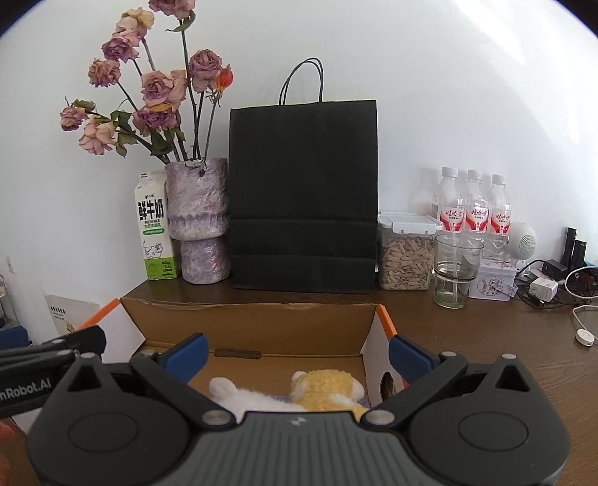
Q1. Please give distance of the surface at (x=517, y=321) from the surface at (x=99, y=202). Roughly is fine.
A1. Somewhere around 101 centimeters.

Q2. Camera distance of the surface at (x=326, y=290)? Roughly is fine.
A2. It's about 49 centimeters away.

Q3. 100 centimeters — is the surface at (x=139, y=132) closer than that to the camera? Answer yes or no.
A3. yes

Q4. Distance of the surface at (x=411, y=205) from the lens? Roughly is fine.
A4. Around 53 centimeters.

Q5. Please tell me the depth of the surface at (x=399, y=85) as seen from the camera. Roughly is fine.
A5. It's about 44 centimeters away.

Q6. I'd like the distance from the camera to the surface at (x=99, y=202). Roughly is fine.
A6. 63 centimeters, roughly.

